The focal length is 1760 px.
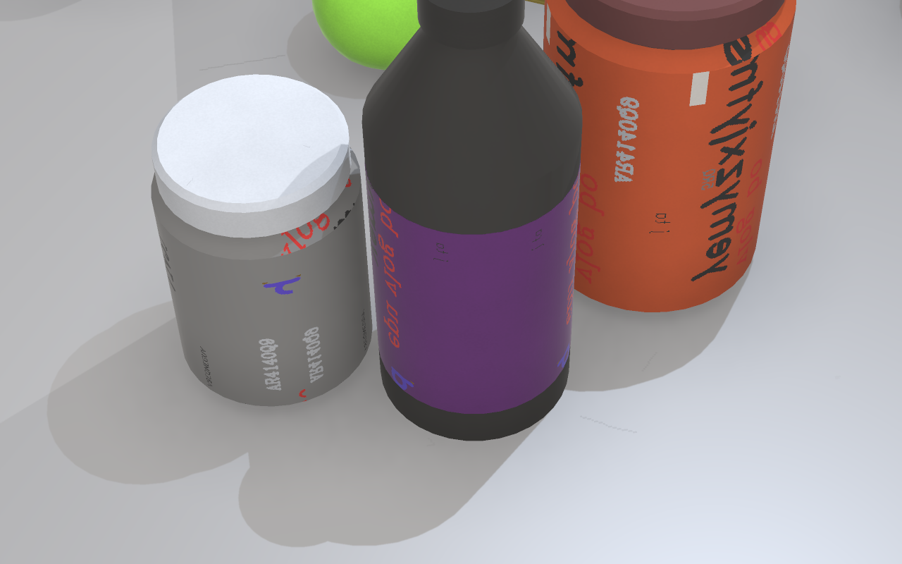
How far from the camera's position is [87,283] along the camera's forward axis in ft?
2.09

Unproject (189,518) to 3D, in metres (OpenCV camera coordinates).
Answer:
(-0.085, 0.076, 0.569)

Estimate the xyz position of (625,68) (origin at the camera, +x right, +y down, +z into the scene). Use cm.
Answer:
(5.3, -6.5, 53.5)

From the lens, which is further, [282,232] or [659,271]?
[659,271]

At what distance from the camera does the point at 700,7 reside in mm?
521

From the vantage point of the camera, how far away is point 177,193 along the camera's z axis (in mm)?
529

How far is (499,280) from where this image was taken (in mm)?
528

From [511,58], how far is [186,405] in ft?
0.61

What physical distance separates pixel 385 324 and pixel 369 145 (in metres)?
0.08

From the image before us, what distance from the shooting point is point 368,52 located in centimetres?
68.3

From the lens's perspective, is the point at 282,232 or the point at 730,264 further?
the point at 730,264

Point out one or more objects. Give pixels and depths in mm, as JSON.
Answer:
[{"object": "jar", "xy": [263, 238], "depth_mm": 536}]

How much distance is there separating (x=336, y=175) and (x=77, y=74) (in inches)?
8.55

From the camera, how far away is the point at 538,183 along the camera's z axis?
504 millimetres

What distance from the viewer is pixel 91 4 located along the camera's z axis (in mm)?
741

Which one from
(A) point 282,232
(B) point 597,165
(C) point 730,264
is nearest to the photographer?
(A) point 282,232

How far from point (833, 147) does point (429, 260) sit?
0.726 feet

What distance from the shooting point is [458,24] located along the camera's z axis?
475 millimetres
